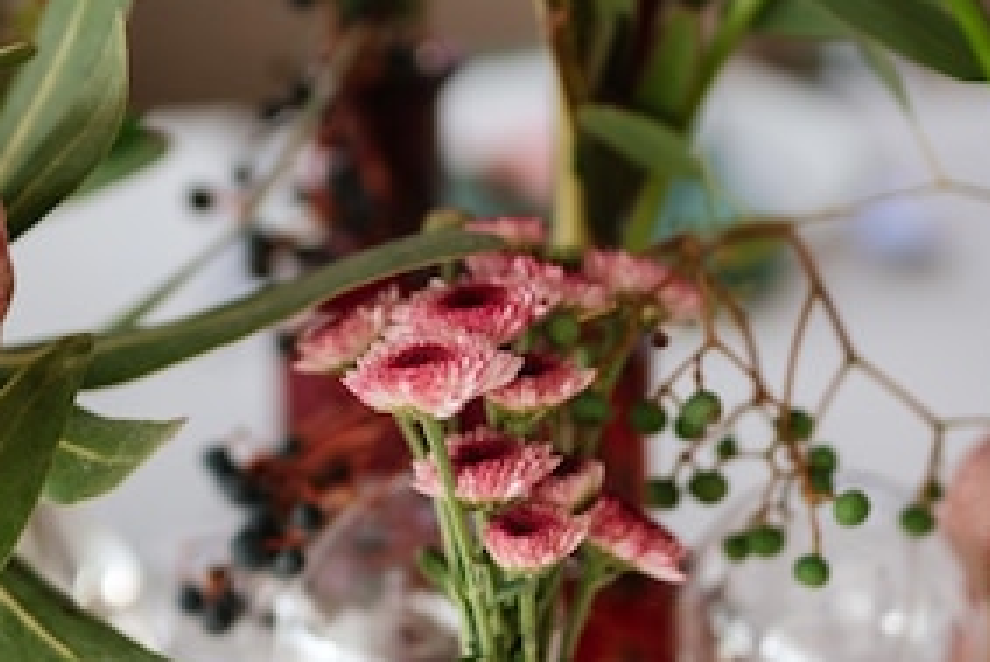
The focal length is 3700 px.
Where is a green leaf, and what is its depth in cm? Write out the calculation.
Pixel: (267, 306)
Edge pixels: (85, 376), (484, 232)
Size in the image = √((484 - 85)² + (376 - 232)²) = 424 px
True size ≈ 11.9 cm
Depth = focal length · true size / size in the image = 3700 · 11.9 / 424 = 103.8 cm
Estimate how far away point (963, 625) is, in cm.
114.3
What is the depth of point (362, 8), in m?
1.306
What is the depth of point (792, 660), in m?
1.160
